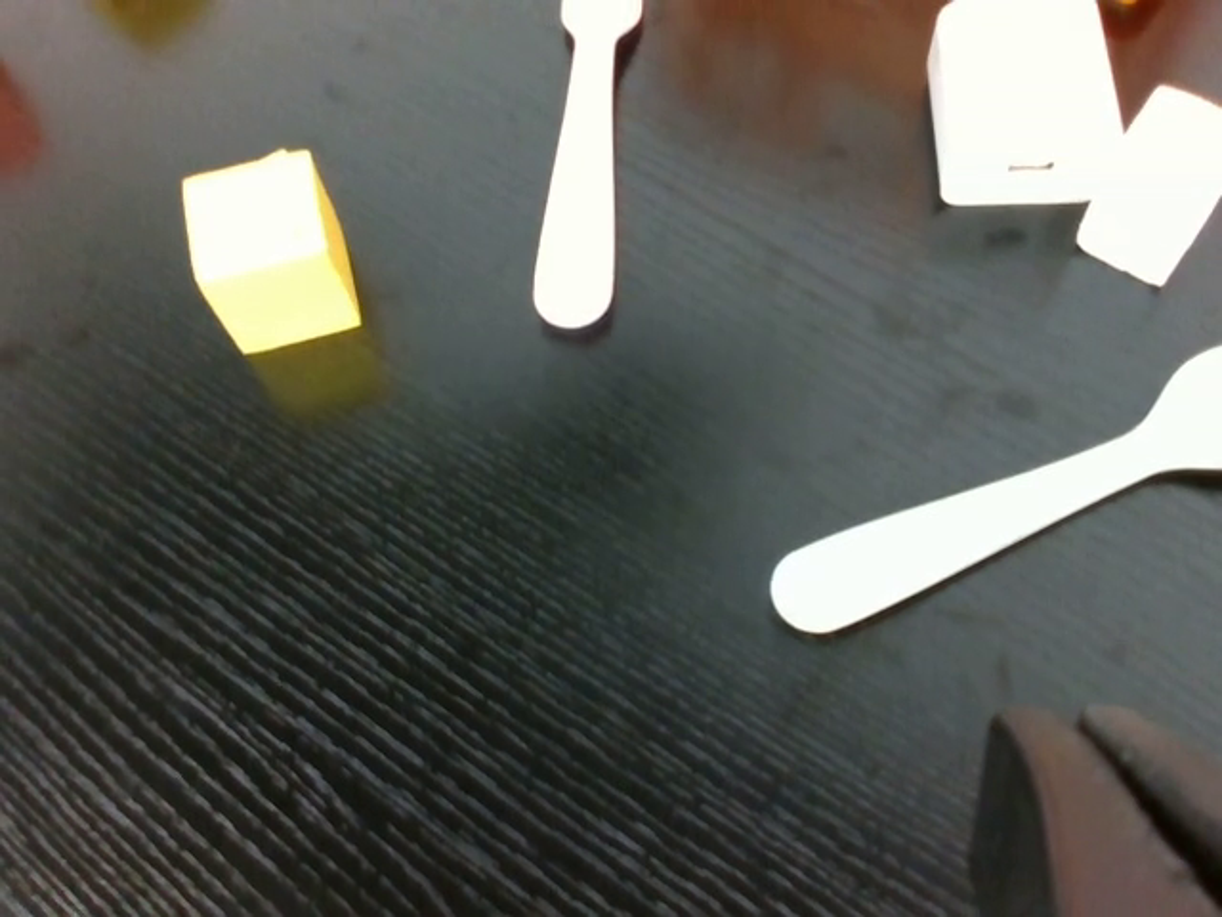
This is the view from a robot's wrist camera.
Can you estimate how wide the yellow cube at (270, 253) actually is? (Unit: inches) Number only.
1.8
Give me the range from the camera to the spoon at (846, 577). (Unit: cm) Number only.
29.3
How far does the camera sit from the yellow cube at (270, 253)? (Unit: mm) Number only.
312
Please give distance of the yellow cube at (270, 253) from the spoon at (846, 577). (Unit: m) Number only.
0.174
